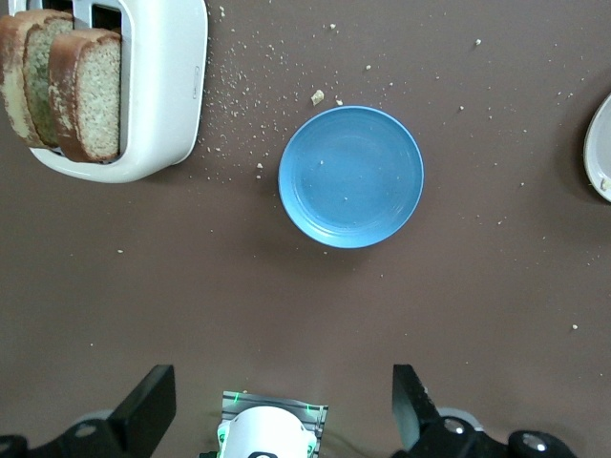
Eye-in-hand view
claw alignment to the blue plate seen at column 350, row 178: right: 6.9 cm, then up: 10.7 cm
fingertip-to-crust seen at column 69, row 47 distance: 27.6 cm
the white toaster seen at column 164, row 32 left/right of gripper: left
gripper advance to level with the blue plate seen at column 350, row 178: 36.8 cm
